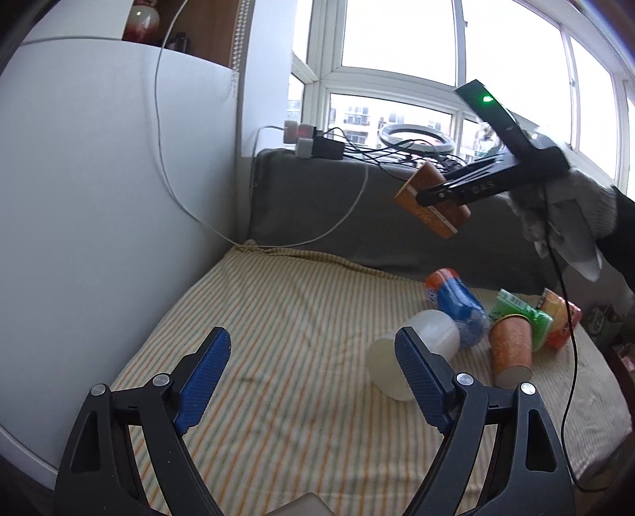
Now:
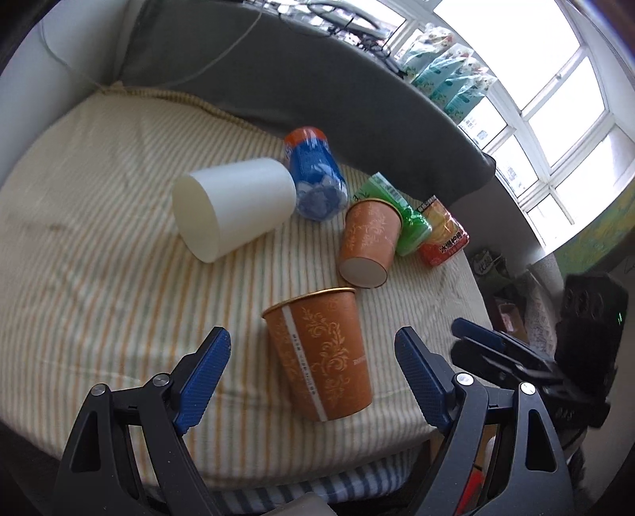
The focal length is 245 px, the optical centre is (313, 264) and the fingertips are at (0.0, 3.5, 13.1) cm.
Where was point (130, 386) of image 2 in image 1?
[350, 500]
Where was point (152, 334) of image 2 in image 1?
[368, 461]
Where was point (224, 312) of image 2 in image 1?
[422, 436]
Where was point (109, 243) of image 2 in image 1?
[313, 396]
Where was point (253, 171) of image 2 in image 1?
[425, 326]
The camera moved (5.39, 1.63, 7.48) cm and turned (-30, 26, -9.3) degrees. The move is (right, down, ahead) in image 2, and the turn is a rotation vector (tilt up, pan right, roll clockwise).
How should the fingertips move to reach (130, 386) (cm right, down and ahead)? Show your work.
In image 1: (350, 500)
Lens distortion: too large to triangulate
Estimated depth ≈ 11.4 cm
Right of the camera ≈ -12.2 cm
Down from the camera ≈ 8.2 cm
Offset = (right, down, depth) - fingertips = (-12.2, 8.2, 11.4) - (0.0, 3.5, 13.1) = (-12.2, 4.7, -1.7) cm
Would closing now pinch that exact spot? no
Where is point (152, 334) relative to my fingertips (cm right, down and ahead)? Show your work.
In image 1: (368, 461)
Lens distortion: too large to triangulate
Estimated depth ≈ 14.2 cm
Right of the camera ≈ -11.5 cm
Down from the camera ≈ 5.1 cm
Offset = (right, down, depth) - fingertips = (-11.5, 5.1, 14.2) - (0.0, 3.5, 13.1) = (-11.5, 1.6, 1.1) cm
Would closing now pinch that exact spot? no
